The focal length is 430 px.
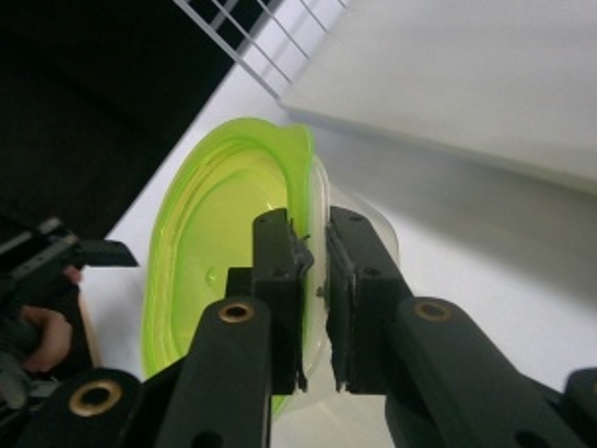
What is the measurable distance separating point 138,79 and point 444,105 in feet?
3.54

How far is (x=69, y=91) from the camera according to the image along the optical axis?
1039 millimetres

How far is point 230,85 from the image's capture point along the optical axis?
0.44 metres

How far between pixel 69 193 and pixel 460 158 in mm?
1112

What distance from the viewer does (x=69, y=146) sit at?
1.07 m

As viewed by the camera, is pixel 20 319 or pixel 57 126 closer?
pixel 20 319

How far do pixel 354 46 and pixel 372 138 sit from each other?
0.08 metres

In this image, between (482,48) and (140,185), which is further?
(140,185)

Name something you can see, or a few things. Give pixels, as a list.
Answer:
- lime-green bowl (222, 228)

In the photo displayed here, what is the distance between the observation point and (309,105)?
30.2 centimetres

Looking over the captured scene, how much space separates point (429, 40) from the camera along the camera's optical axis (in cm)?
25.5

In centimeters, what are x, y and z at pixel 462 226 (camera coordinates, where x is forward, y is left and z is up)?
(20.5, -7.6, -0.1)

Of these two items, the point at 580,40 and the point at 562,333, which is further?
the point at 580,40

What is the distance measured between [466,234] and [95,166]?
112.1 cm

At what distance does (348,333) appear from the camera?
0.08 metres

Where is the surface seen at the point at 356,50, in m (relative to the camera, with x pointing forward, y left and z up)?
(0.297, -0.040, 0.121)

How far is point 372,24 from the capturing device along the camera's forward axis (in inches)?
11.82

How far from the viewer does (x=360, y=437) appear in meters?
0.19
